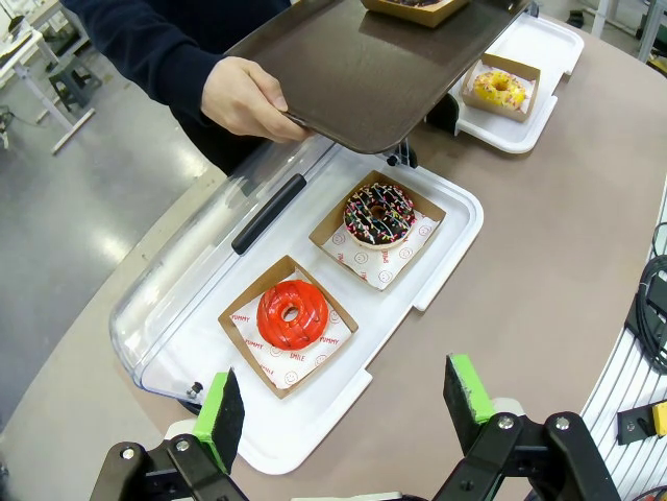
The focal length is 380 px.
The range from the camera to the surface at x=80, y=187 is 2.134m.
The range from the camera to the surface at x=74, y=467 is 1.316m.
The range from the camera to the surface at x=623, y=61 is 0.601m.
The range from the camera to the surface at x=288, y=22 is 0.450m.
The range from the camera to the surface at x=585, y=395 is 0.382m.
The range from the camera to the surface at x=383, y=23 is 0.428m.
